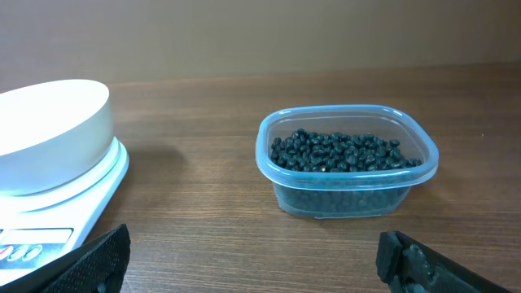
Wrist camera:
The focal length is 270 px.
If arms enter from the left and right edges of the photo and the nearer arm always does the grasp, should the right arm take the bowl seen at (356, 194)?
(A) no
(B) yes
-> B
If the photo were rotated 360 degrees, which side would the bowl seen at (356, 194) end up on, right or left?
(A) left
(B) right
-> B
In a left-right mirrored copy of this photo, which side shows the small white scale seen at (63, 155), right or left?
(A) right
(B) left
-> A
